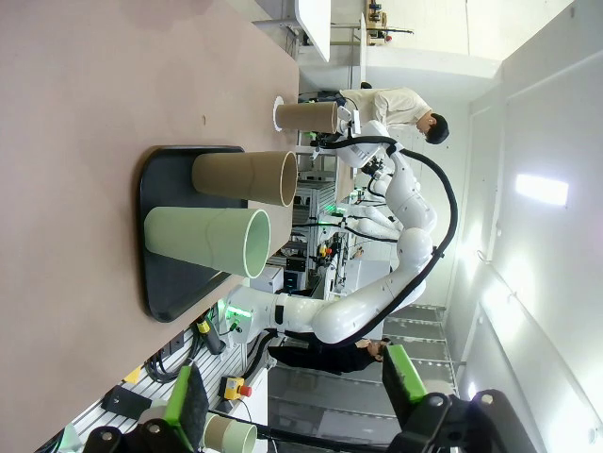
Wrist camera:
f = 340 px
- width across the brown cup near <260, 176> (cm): 6.8
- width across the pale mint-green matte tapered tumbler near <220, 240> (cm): 7.1
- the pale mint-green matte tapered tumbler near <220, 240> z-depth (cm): 38.2
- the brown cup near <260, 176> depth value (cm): 47.9
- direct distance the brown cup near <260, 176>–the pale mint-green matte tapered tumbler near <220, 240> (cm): 13.5
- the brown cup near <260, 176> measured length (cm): 16.7
